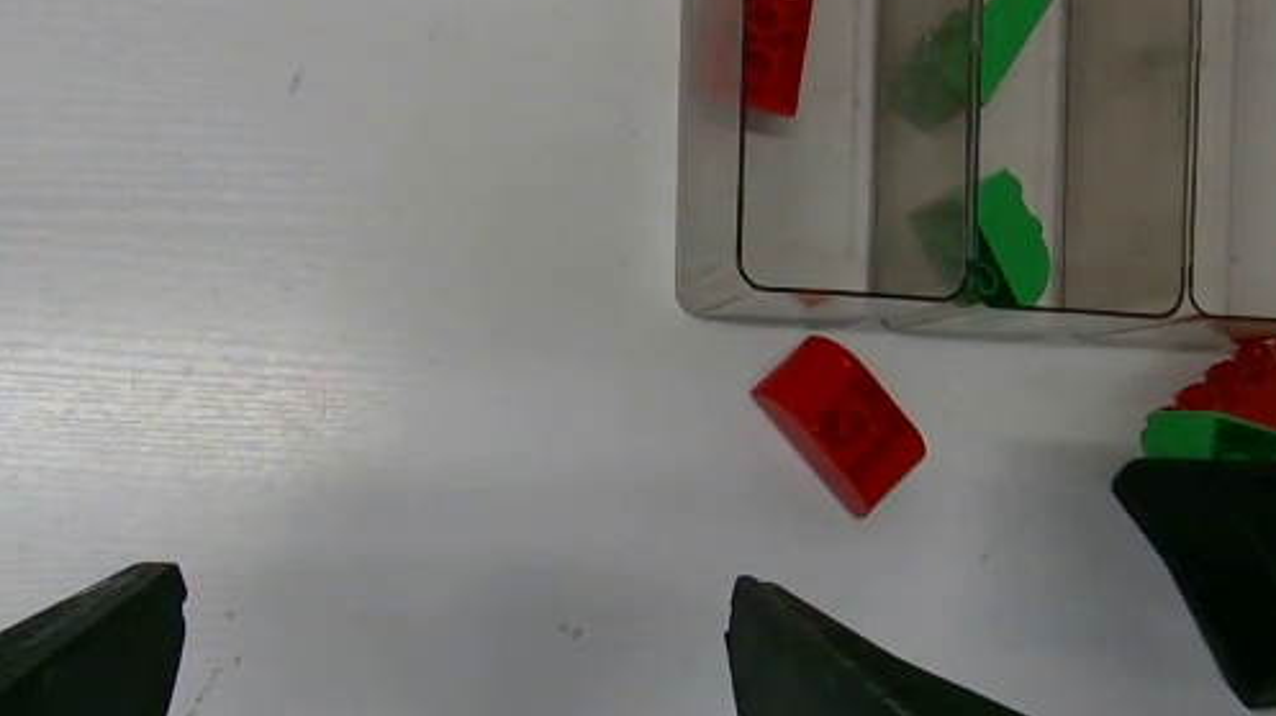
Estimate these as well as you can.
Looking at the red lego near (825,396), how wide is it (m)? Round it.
0.04 meters
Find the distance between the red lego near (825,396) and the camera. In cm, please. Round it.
35 centimeters
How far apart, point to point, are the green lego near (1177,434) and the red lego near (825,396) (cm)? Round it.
15 centimeters
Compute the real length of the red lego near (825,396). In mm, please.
59 millimeters
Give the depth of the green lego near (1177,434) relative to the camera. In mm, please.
379 millimeters
